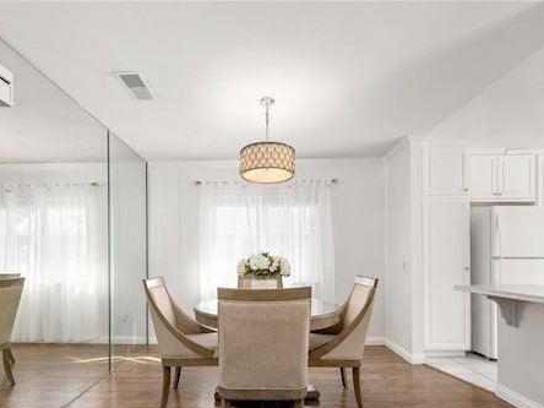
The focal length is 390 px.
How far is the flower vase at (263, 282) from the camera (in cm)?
316.2
